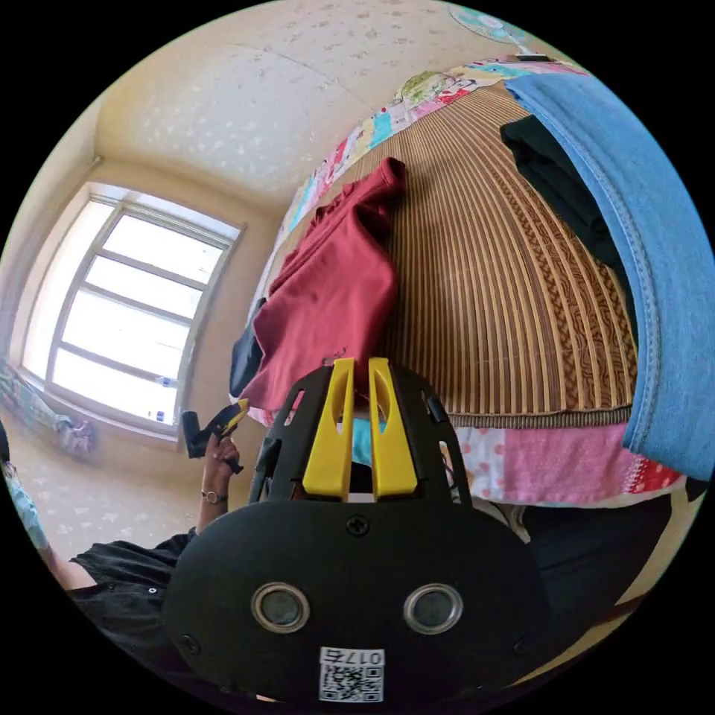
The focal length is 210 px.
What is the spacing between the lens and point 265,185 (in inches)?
53.63

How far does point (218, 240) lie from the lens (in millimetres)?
1561

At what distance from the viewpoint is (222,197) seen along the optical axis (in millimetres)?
1396

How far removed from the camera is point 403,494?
0.193 feet

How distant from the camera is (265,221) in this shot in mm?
1667

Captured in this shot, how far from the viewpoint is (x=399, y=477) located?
63 mm

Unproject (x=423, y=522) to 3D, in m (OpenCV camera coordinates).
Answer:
(0.018, 0.042, 0.044)

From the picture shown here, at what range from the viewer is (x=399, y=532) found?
0.04 metres

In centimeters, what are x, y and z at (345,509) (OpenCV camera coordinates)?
(-0.3, 3.9, 4.8)

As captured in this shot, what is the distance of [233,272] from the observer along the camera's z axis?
1543 mm

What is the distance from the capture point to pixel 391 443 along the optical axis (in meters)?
0.07

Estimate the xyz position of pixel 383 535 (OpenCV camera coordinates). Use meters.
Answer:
(0.007, 0.044, 0.042)
